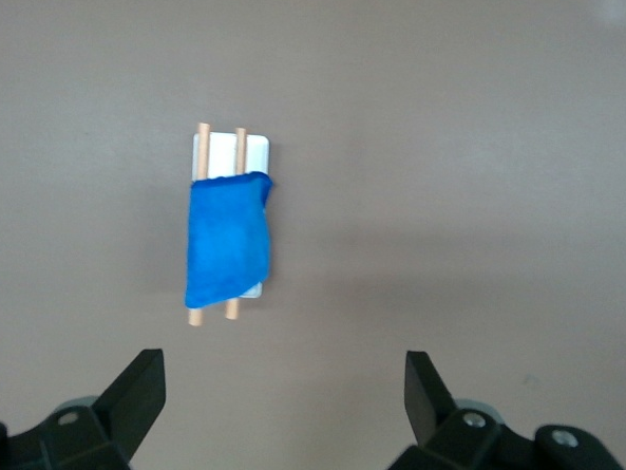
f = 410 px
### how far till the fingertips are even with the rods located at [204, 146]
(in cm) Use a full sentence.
The axial distance from the jaws to the rods located at [204, 146] is 31.3 centimeters.

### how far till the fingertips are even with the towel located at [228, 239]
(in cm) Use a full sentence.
The axial distance from the jaws to the towel located at [228, 239] is 33.2 centimeters.

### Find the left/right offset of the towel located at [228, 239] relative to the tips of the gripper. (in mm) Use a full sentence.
The lateral shift required before the jaws line up with the towel located at [228, 239] is 89 millimeters to the left.

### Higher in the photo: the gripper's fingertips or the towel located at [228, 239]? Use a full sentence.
The towel located at [228, 239] is higher in the photo.

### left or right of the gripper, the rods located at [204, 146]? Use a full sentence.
With the gripper as reference, the rods located at [204, 146] sits to the left.

